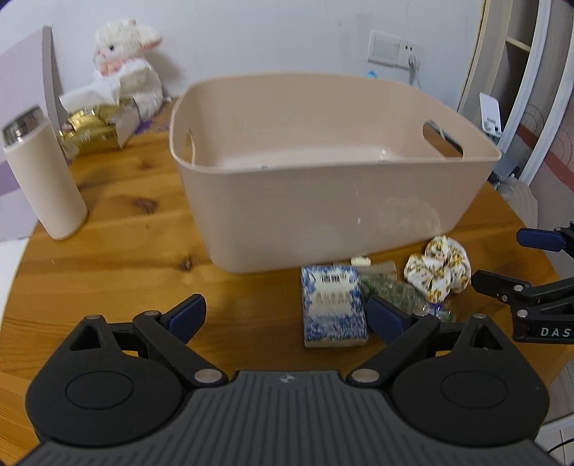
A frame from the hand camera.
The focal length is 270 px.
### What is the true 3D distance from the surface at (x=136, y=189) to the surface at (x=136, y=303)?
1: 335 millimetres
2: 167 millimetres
2

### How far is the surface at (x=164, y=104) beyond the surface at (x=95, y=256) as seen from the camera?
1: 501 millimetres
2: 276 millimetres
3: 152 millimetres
2

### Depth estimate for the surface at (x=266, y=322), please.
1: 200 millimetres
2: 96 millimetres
1

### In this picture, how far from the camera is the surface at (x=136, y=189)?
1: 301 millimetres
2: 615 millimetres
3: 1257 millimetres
1

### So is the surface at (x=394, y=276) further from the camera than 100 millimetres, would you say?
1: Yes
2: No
1

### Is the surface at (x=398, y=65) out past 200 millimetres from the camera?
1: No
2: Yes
2

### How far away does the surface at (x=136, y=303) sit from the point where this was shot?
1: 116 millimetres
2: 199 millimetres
2

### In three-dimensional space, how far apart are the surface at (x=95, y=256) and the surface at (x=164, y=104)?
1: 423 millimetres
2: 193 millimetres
1

